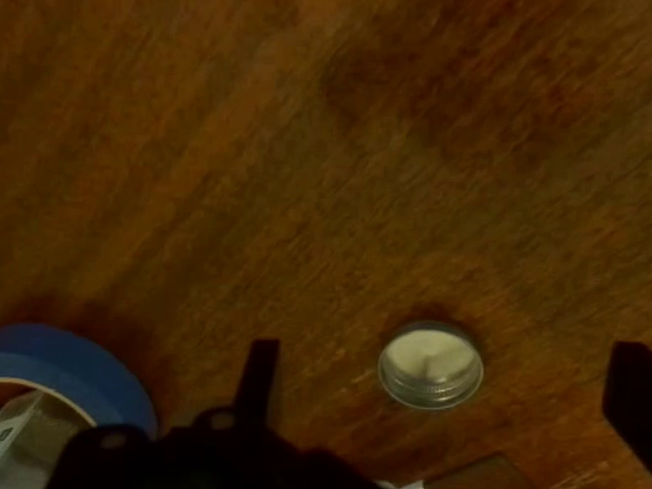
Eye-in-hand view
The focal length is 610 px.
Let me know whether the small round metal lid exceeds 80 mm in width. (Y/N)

N.

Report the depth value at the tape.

274 mm.

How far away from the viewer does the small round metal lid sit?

269 mm.

